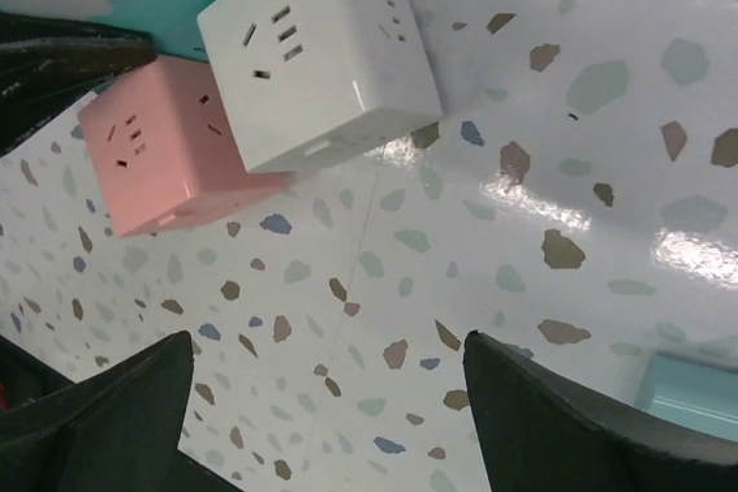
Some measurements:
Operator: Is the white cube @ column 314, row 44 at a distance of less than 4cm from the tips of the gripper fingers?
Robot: nope
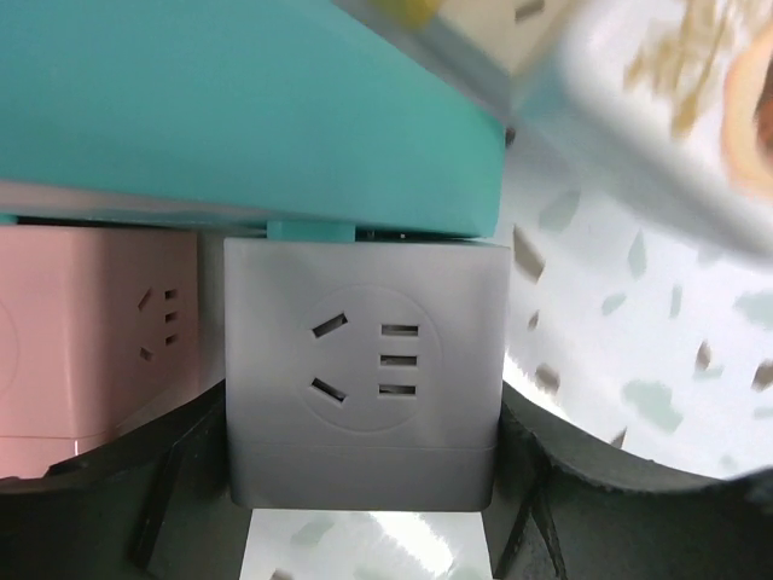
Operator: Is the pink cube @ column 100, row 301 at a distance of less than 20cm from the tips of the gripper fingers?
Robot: yep
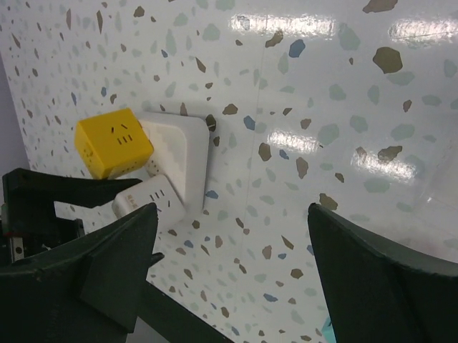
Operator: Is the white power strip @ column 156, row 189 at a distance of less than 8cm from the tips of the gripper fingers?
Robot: nope
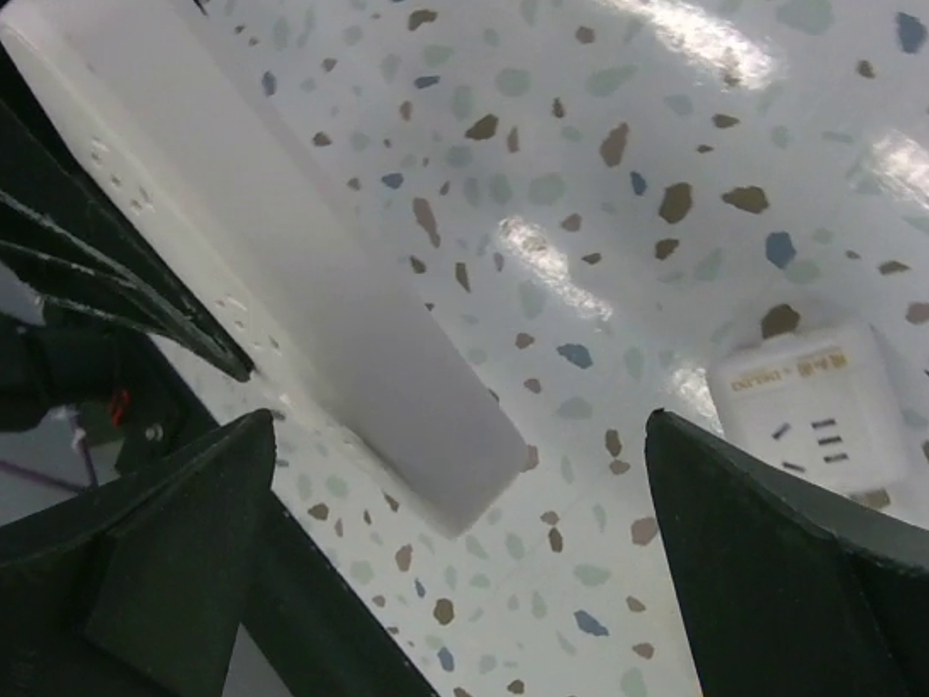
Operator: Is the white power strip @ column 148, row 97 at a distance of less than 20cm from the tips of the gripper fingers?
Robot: yep
